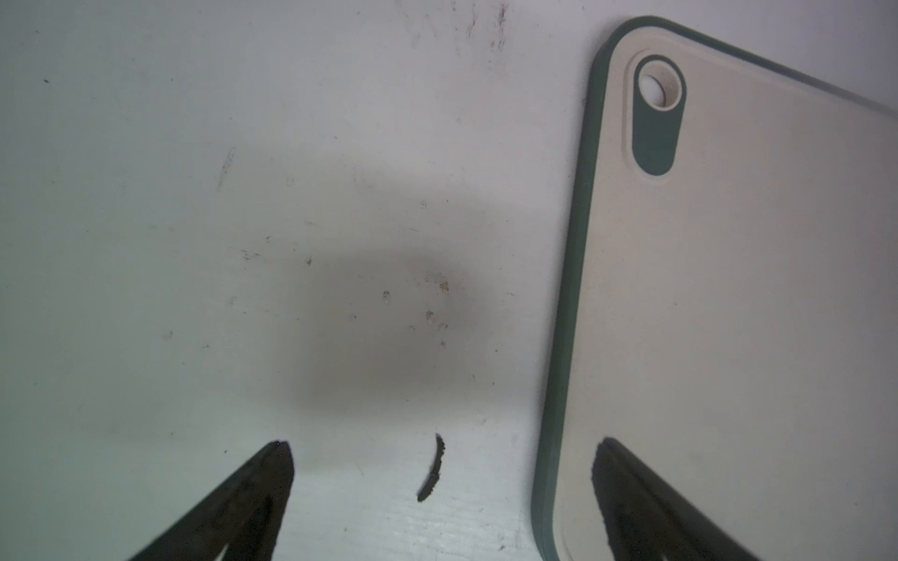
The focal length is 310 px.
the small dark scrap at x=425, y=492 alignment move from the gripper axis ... 9 mm left, 51 mm down
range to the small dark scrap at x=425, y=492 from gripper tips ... 56 mm
